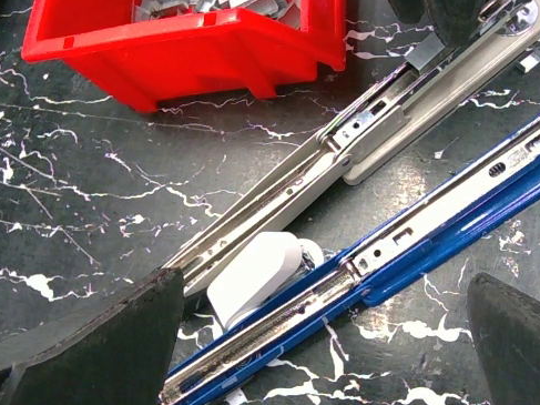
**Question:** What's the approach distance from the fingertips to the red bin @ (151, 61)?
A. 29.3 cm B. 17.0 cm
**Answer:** B. 17.0 cm

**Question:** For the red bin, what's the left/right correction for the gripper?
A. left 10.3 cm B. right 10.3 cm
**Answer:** A. left 10.3 cm

